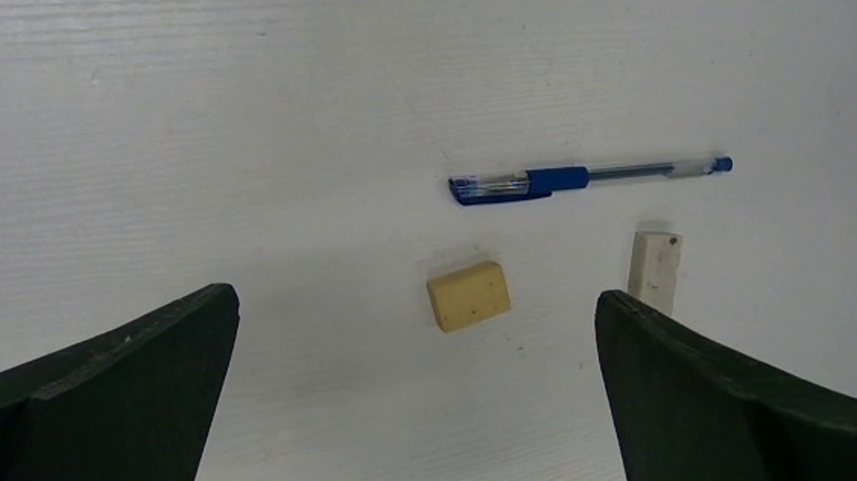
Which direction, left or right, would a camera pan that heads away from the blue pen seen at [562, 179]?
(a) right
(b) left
b

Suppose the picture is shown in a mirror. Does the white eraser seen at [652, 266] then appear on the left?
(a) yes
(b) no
a

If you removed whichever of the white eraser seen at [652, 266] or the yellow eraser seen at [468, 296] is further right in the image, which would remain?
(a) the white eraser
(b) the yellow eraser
b

